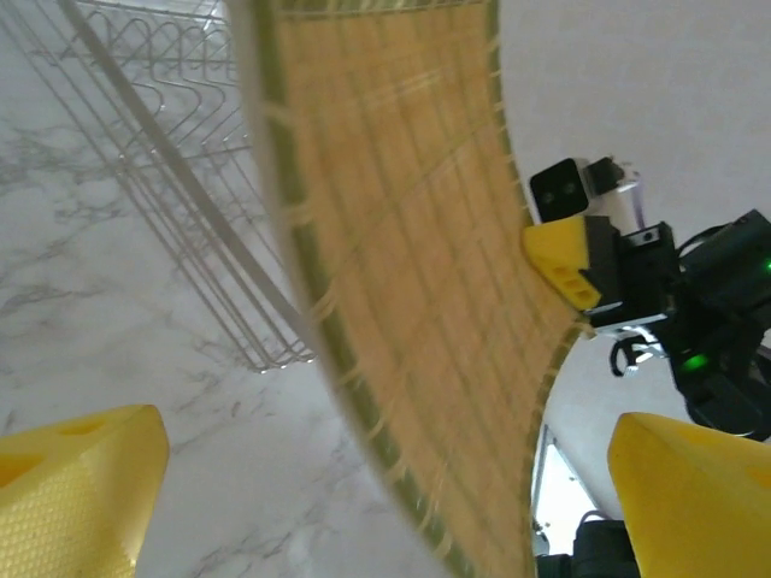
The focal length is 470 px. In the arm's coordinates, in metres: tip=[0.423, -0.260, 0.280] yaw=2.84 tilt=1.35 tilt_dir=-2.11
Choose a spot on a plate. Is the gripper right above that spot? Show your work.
Plate: pixel (410, 278)
Where the gripper would land: below the picture
Offset right in the picture ≈ 0.021 m
Offset up in the picture ≈ 0.064 m
Picture right, in the arm's axes = (cos(yaw), sin(yaw)) = (cos(2.84), sin(2.84)) = (-0.955, 0.297)
Picture up, in the arm's axes = (-sin(yaw), cos(yaw)) = (-0.297, -0.955)
Move = offset right × picture right + offset up × picture up = 0.021 × (-0.955, 0.297) + 0.064 × (-0.297, -0.955) = (-0.039, -0.055) m
Target = tip + move = (0.423, -0.260) + (-0.039, -0.055) = (0.384, -0.315) m
Distance to move = √((-0.039)² + (-0.055)²) = 0.067 m
Lined up (within 0.02 m)? 0.067 ≥ 0.02, so no
